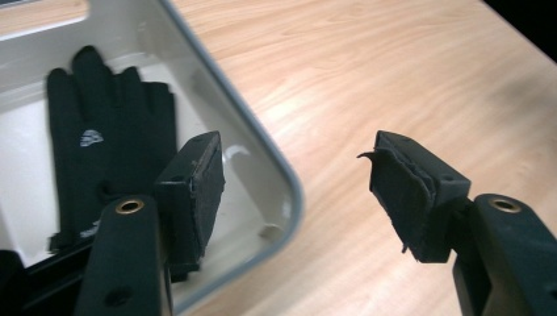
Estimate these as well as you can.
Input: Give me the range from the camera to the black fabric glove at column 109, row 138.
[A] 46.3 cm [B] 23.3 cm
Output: B
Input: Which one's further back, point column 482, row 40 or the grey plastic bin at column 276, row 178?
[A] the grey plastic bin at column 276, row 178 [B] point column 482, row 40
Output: B
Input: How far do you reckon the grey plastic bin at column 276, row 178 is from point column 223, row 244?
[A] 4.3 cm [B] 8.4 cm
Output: B
